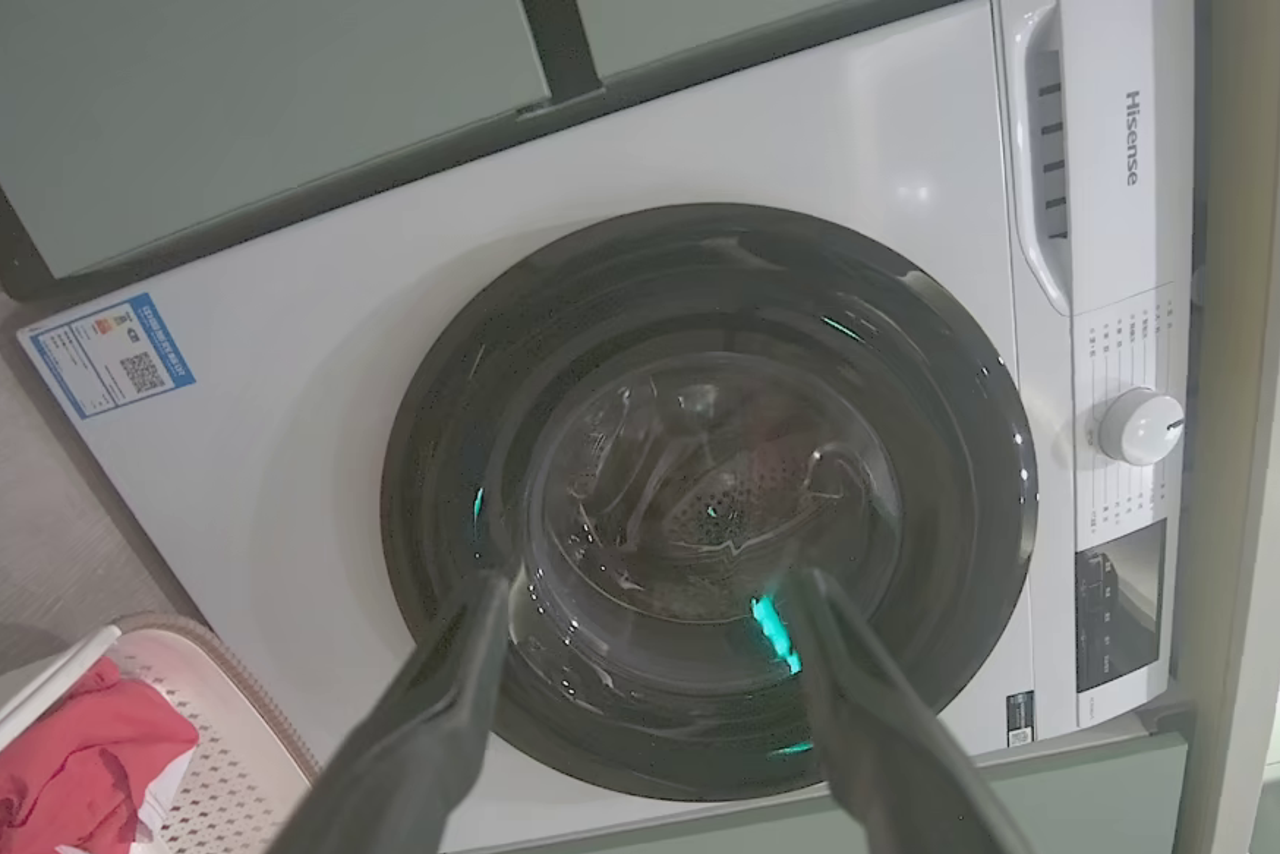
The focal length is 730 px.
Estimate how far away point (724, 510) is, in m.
0.60
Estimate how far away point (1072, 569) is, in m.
0.58
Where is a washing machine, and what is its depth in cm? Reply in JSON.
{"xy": [753, 334], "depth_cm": 50.6}
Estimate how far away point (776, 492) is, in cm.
58.7
